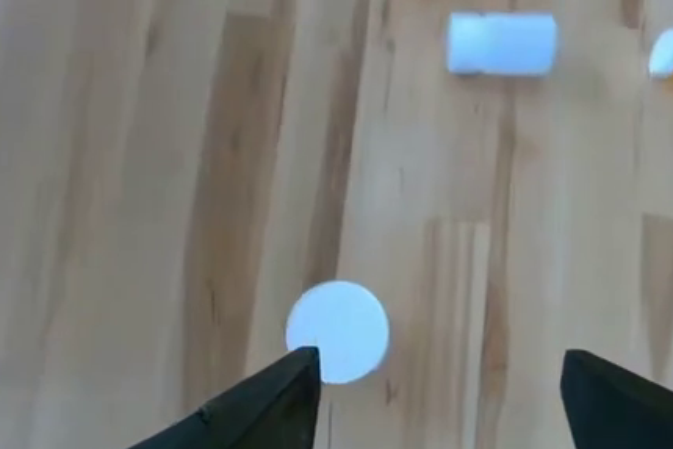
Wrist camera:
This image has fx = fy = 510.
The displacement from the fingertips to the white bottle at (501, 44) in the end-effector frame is 4.5 centimeters to the right, 8.7 centimeters up and 23.0 centimeters forward.
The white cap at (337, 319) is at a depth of 22.4 centimeters.
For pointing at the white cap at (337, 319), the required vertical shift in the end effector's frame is down.
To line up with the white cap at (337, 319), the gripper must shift left.
